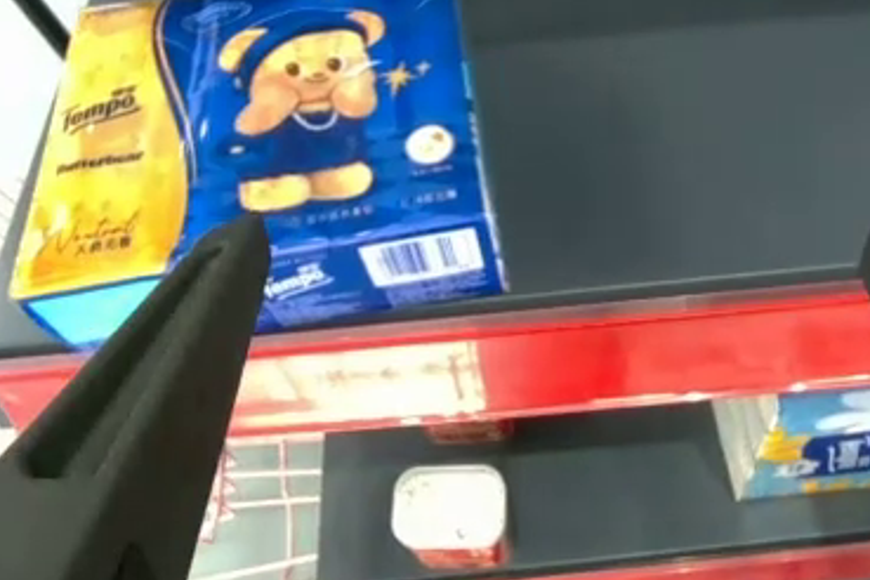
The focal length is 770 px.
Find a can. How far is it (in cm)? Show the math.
Pixel: (449, 498)
Edges: (392, 516), (505, 516)
Size in the image = 505 - 392 = 113 px
True size ≈ 8.6 cm
Distance from the camera = focal length * true size / size in the image = 770 * 8.6 / 113 = 58.6 cm
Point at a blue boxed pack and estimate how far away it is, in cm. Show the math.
Pixel: (265, 97)
Edges: (35, 191), (473, 121)
Size in the image = sqrt((473 - 35)^2 + (191 - 121)^2) = 444 px
True size ≈ 15.9 cm
Distance from the camera = focal length * true size / size in the image = 770 * 15.9 / 444 = 27.6 cm
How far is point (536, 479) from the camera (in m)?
0.689
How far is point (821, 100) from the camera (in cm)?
32.9
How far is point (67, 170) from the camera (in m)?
0.278
